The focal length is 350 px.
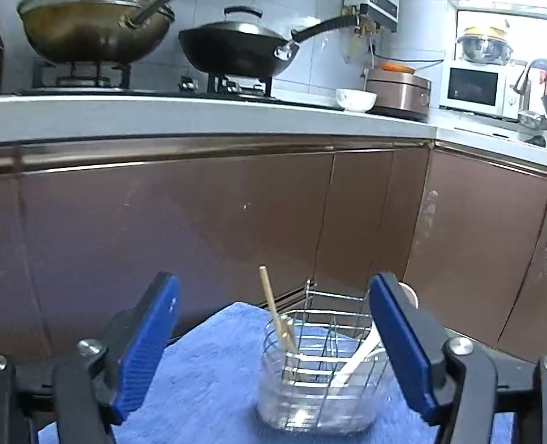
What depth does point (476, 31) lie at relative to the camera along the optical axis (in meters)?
1.250

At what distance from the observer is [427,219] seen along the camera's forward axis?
115.9 cm

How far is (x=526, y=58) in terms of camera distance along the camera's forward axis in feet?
3.916

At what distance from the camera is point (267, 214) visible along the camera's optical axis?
1.981 ft

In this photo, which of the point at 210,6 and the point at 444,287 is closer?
the point at 210,6

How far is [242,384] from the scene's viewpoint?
1.392 feet

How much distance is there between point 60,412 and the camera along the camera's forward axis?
57 mm

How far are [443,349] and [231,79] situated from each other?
0.877m

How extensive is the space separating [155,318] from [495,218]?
116.4cm

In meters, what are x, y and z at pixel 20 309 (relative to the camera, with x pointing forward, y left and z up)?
(0.339, 0.314, -0.119)

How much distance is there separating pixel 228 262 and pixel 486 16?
1754 mm

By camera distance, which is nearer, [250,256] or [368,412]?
[368,412]

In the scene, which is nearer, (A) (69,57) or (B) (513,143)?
(A) (69,57)

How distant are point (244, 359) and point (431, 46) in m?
1.713

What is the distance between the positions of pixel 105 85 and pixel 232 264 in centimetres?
41.8

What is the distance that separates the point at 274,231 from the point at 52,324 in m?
0.408

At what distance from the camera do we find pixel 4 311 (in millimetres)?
323

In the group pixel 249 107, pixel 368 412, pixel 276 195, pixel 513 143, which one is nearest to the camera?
pixel 368 412

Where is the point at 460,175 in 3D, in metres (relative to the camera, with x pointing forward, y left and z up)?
(1.042, -0.630, 0.145)

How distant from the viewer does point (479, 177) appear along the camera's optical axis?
0.994 metres

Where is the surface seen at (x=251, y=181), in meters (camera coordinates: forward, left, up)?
(0.551, 0.035, 0.064)

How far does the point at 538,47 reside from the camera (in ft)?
3.733

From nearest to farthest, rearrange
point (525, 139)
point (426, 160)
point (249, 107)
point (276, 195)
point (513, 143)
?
point (249, 107)
point (276, 195)
point (513, 143)
point (426, 160)
point (525, 139)
